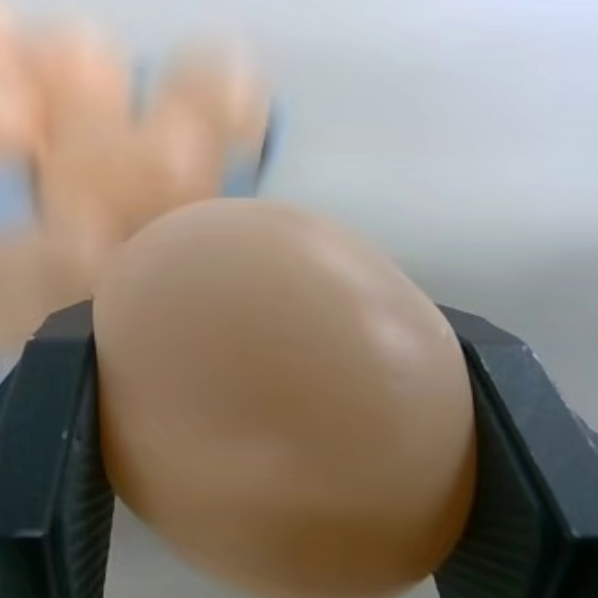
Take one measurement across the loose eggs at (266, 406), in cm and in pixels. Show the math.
Actual size ≈ 3.8 cm
Edge pixels: (102, 417), (470, 393)
Size in pixels = sqrt((470 - 102)^2 + (417 - 393)^2) = 369 px
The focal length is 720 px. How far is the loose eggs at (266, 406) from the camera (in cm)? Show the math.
Distance = focal length * actual size / size in pixels = 720 * 3.8 / 369 = 7.4 cm
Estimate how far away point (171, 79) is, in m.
0.24
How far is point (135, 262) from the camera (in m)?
0.08
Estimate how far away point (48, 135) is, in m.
0.21
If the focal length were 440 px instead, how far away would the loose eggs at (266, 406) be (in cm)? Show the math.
Distance = focal length * actual size / size in pixels = 440 * 3.8 / 369 = 4.5 cm
